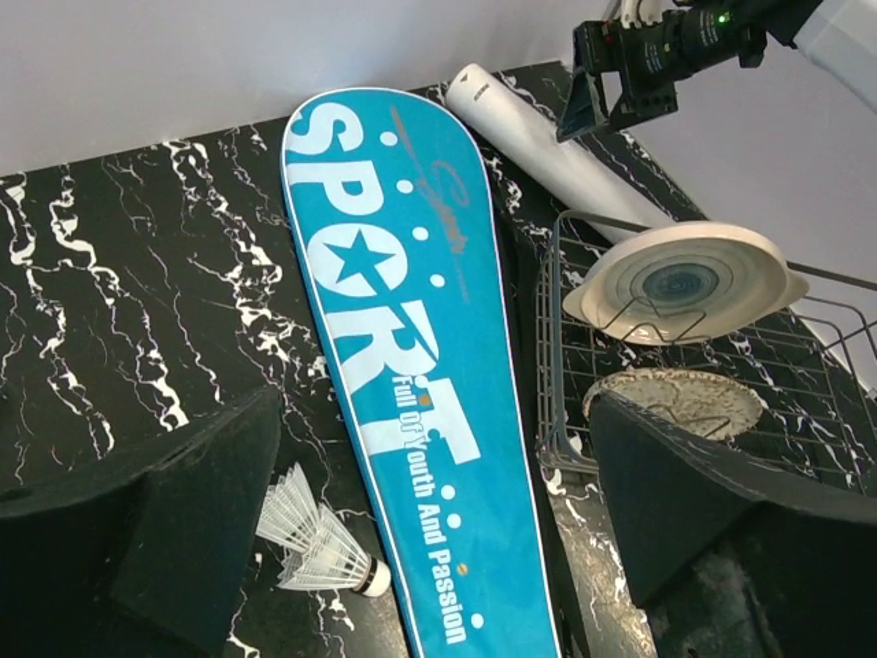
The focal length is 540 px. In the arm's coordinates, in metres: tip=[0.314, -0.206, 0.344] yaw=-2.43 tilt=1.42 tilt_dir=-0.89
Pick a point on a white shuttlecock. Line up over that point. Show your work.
White shuttlecock: at (336, 562)
Going straight down, the gripper lands at: (342, 562)
Error right in the picture ≈ -0.005 m
Error up in the picture ≈ 0.000 m
Picture right, in the arm's axes = (cos(yaw), sin(yaw)) = (cos(-2.43), sin(-2.43)) = (-0.757, -0.653)
Picture up, in the arm's axes = (-sin(yaw), cos(yaw)) = (0.653, -0.757)
Move = error right · picture right + error up · picture up = -0.005 · (-0.757, -0.653) + 0.000 · (0.653, -0.757) = (0.004, 0.003) m
New position = tip + move = (0.314, -0.206) + (0.004, 0.003) = (0.318, -0.203) m
Distance to move = √(0.004² + 0.003²) = 0.005 m
Lined up before the move (within 0.02 m)? 0.005 < 0.02, so yes
